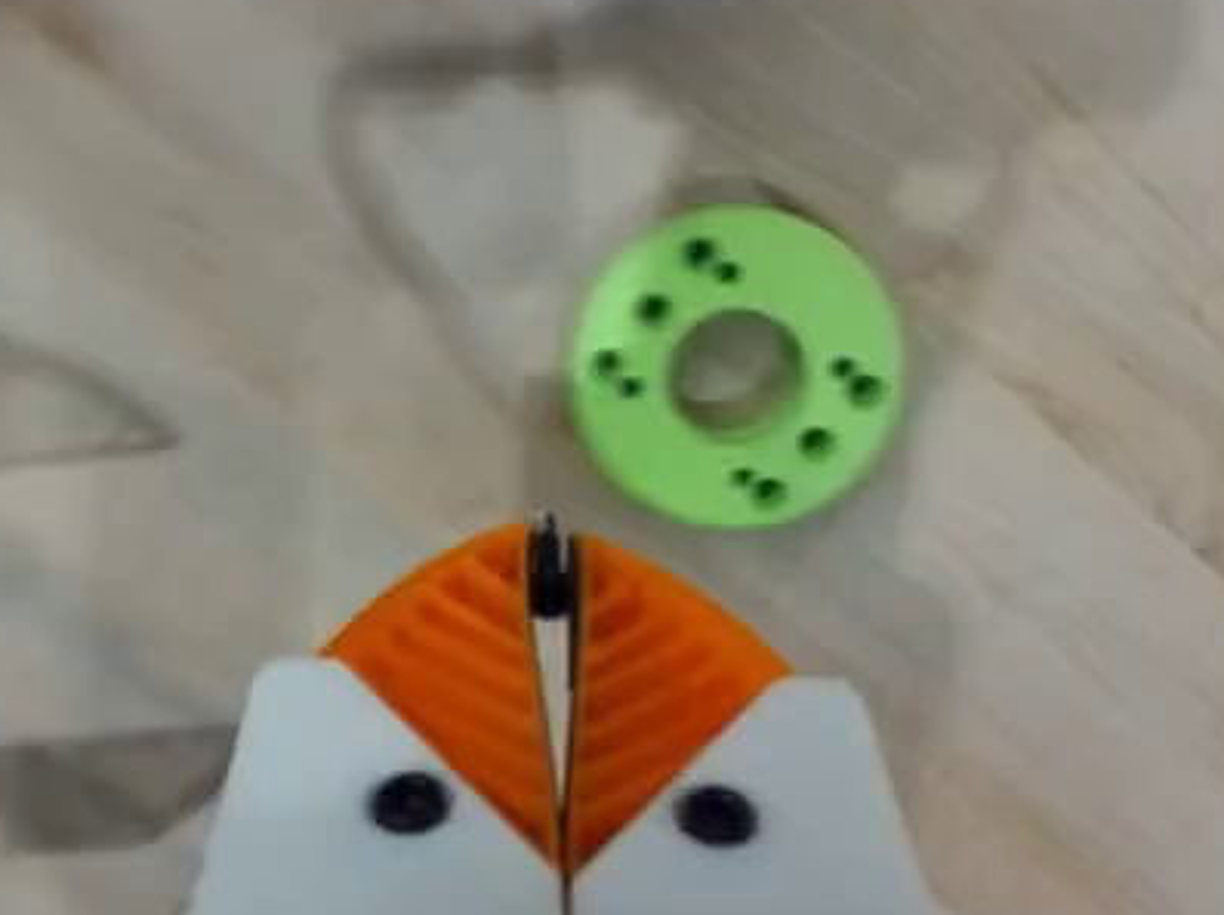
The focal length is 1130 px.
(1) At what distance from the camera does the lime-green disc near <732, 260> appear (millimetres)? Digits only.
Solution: 284
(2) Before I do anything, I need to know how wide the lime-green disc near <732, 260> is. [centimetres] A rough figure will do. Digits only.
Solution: 9
